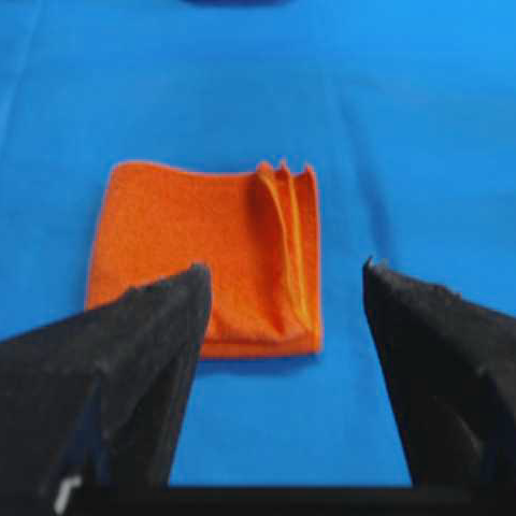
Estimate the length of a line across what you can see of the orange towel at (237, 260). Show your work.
Actual size ≈ 14.9 cm
Opposite edges: (91, 260), (318, 260)
Size in pixels = 318 − 91 = 227 px
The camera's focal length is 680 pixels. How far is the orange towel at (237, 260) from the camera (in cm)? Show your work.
Depth = focal length × actual size ÷ size in pixels = 680 × 14.9 ÷ 227 = 44.6 cm
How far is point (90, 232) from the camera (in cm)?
47.4
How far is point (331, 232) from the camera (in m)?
0.469
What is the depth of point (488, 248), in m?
0.457
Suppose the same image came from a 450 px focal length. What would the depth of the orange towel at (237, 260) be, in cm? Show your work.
Depth = focal length × actual size ÷ size in pixels = 450 × 14.9 ÷ 227 = 29.5 cm
